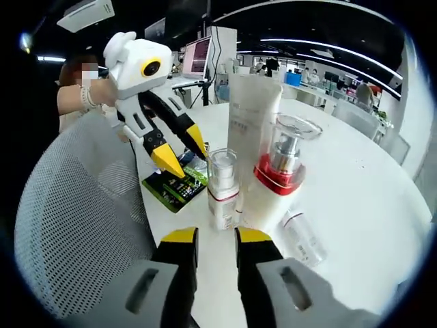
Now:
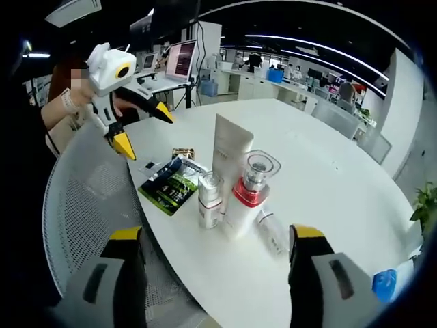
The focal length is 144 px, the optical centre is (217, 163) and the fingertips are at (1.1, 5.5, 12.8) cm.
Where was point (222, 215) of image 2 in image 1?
[239, 214]
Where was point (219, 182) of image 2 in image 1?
[235, 162]
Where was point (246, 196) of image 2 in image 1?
[275, 177]
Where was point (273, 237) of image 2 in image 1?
[301, 244]
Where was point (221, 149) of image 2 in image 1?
[238, 118]
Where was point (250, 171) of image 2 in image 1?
[281, 137]
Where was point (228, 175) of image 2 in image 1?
[247, 154]
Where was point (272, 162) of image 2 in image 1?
[309, 125]
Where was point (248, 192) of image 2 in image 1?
[278, 171]
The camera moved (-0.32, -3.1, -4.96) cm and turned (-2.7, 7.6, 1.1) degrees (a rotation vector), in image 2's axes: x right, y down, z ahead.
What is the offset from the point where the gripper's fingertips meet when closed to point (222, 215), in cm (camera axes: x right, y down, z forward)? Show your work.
Same point in image 1: (239, 214)
Lens distortion: small
Corrected for the turn = (239, 214) rotated by (2.7, -7.6, -1.1) degrees = (220, 206)
Shift in y = 206 - 215 = -9 px, too small to triangulate
Depth: about 22.1 cm
Right of the camera: about 0.9 cm
Down from the camera: about 8.3 cm
Offset = (right, down, depth) - fingertips = (0.9, 8.3, 22.1) - (1.1, 5.5, 12.8) = (-0.2, 2.8, 9.3) cm
Between the fingers? no
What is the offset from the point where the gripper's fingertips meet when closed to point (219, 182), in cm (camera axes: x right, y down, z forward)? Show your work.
Same point in image 1: (235, 162)
Lens distortion: small
Corrected for the turn = (235, 162) rotated by (2.7, -7.6, -1.1) degrees = (216, 155)
Shift in y = 155 - 182 = -27 px
Pixels from centre = 155 - 163 = -8 px
Depth = (focal length * move down - pixels from centre * move ahead) / shift = (144 * (-3.1) - (-8) * (-4.96)) / (-27) = (-446.4 - 39.68) / (-27) = -486.08 / (-27) = 18.0 cm
Right of the camera = (x - centre x) * depth / focal length = (219 - 217) * 18.0 / 144 = 0.2 cm
Down from the camera = (y - centre y) * depth / focal length = (182 - 163) * 18.0 / 144 = 2.4 cm
Offset = (right, down, depth) - fingertips = (0.2, 2.4, 18.0) - (1.1, 5.5, 12.8) = (-0.9, -3.1, 5.2) cm
Between the fingers? no
